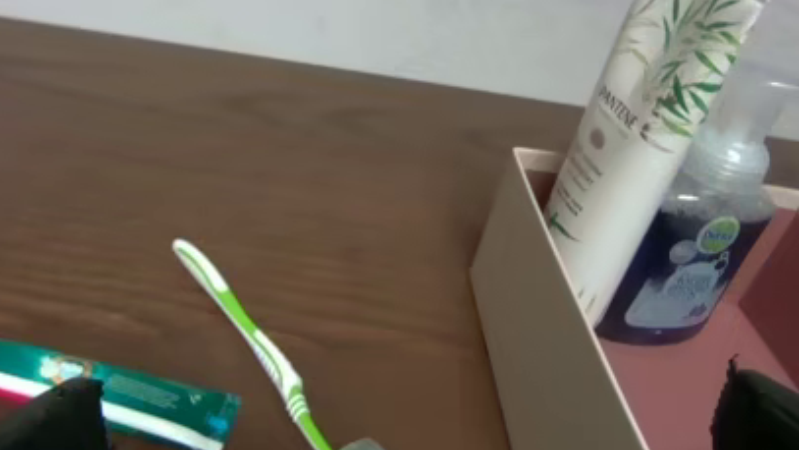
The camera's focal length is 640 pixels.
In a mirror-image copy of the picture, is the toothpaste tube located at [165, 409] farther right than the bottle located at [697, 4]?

yes

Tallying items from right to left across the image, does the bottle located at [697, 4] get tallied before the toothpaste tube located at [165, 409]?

yes

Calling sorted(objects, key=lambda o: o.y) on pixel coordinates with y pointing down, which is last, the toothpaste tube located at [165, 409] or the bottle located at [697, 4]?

the toothpaste tube

